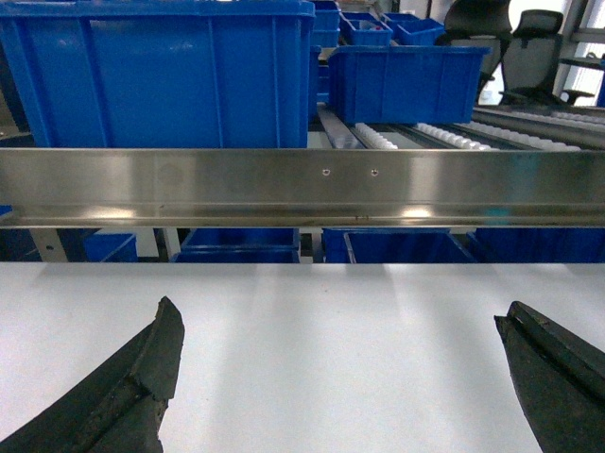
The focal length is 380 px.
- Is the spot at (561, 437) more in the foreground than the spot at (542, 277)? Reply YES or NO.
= YES
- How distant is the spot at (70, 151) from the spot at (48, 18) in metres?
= 0.135
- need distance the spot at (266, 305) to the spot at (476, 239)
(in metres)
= 0.893
